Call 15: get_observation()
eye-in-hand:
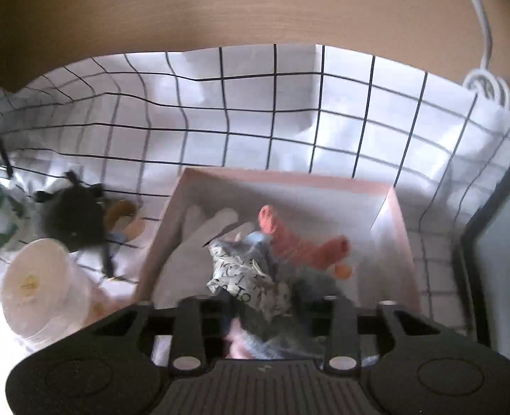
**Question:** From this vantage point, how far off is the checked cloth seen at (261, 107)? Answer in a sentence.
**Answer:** It's 24.4 cm away.

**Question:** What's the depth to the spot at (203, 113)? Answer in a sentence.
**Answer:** It's 25.7 cm away.

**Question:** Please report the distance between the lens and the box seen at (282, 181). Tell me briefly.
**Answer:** 23.5 cm, roughly.

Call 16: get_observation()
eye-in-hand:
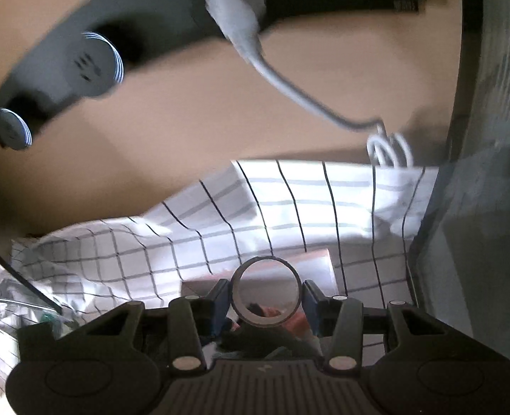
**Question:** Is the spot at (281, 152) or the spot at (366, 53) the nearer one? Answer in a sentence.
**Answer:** The spot at (366, 53) is the nearer one.

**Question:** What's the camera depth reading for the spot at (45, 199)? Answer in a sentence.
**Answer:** I'd estimate 33.4 cm.

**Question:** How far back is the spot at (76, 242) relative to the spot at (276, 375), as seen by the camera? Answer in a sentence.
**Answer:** That's about 32.9 cm.

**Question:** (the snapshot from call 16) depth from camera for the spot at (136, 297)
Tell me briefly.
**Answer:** 37.2 cm.

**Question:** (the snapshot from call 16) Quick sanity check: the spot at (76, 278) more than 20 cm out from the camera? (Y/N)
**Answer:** Y

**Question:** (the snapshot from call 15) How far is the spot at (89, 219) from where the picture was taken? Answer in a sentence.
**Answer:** The spot at (89, 219) sits about 23.0 cm away.

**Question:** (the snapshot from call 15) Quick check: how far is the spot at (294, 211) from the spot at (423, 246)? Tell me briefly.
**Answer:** About 15.8 cm.

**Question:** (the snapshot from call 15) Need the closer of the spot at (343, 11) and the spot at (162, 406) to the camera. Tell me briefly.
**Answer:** Should be the spot at (162, 406).

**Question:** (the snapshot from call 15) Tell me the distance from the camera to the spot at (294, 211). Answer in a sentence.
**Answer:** The camera is 25.8 cm from the spot at (294, 211).

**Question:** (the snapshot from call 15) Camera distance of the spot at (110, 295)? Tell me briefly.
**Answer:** 21.6 cm.

